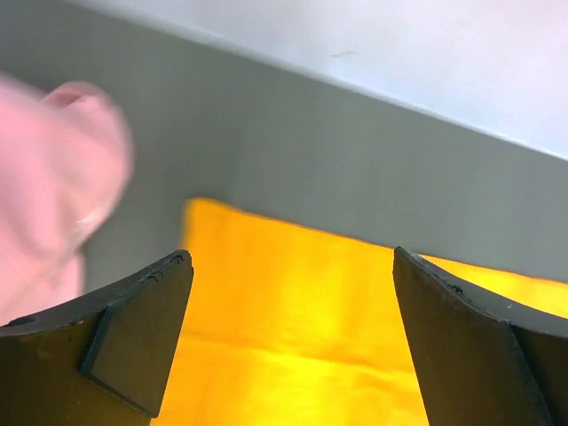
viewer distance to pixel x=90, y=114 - 20.1 centimeters
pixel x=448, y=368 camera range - 9.6 centimeters
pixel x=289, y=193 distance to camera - 30.5 centimeters
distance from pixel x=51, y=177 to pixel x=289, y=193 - 17.6 centimeters
